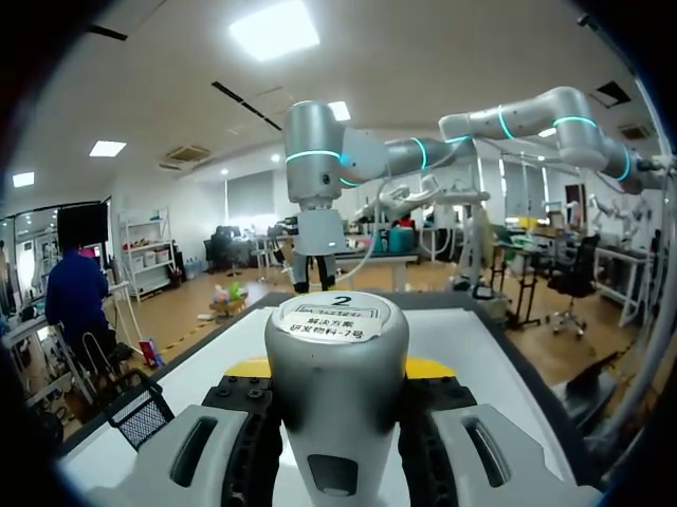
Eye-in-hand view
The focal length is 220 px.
Q1. Along the viewing direction, how far away is the probe at (337,349)? [cm] Just the number.
A1. 6

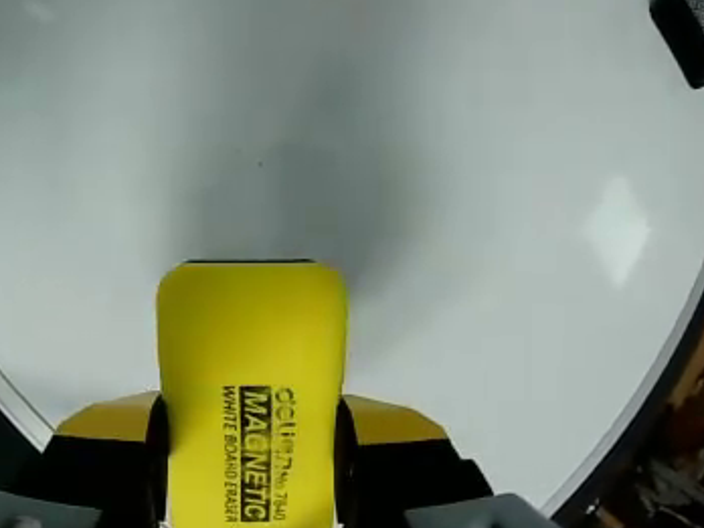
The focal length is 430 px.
Q2. Along the viewing direction, how far away is the eraser at (251,417)? [cm] Just the number.
A2. 10

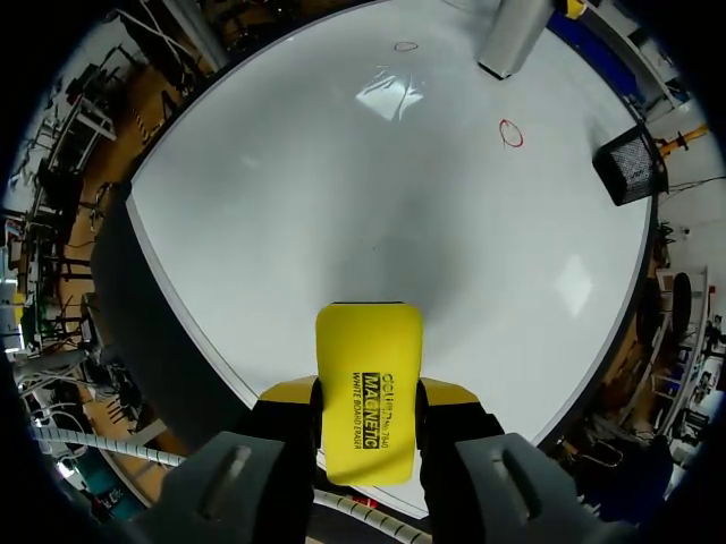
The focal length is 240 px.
Q3. Along the viewing direction, how far away is the yellow eraser at (369,391)? [cm] Just the number.
A3. 9

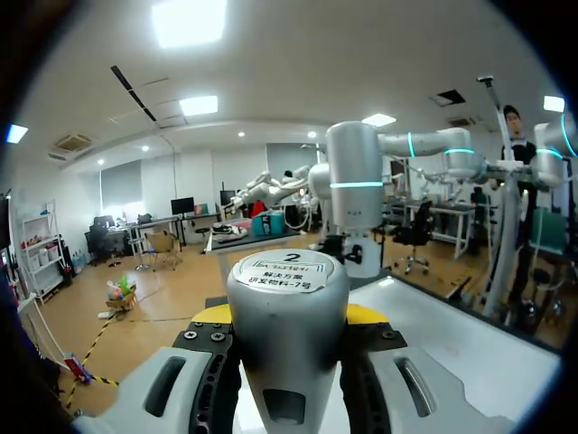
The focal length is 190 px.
Q4. Along the viewing direction, how far away is the surface at (249,165)? [cm] Just the number.
A4. 493

